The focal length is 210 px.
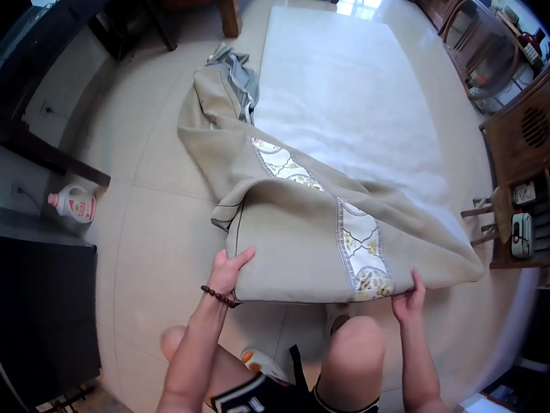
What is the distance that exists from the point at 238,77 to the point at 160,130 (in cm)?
46.2

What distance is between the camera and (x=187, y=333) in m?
0.315

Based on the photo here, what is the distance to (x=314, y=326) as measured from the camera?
67.9cm

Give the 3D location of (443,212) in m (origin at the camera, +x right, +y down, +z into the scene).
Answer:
(0.720, 0.030, 0.691)

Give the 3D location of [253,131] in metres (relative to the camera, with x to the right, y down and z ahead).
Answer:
(-0.078, -0.270, 0.725)

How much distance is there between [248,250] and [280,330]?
19.18 inches

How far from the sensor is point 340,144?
0.796 meters

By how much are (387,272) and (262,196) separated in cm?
34.1

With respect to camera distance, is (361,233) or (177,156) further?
(177,156)

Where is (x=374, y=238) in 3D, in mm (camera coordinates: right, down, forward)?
(236, 76, 461)

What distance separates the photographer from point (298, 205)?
48.8 cm

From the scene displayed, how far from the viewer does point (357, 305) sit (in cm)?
64.9

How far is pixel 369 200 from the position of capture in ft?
1.776

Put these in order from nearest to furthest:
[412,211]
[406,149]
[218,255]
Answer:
[218,255] < [412,211] < [406,149]

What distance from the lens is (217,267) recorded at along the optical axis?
0.381 m

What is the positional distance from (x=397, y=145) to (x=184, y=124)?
96.4cm

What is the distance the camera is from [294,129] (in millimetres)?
810

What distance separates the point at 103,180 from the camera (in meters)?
0.814

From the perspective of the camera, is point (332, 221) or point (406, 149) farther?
point (406, 149)

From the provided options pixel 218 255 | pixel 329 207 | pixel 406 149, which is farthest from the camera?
pixel 406 149

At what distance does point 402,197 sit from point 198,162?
29.61 inches

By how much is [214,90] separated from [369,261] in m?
0.920

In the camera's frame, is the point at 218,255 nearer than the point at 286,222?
Yes
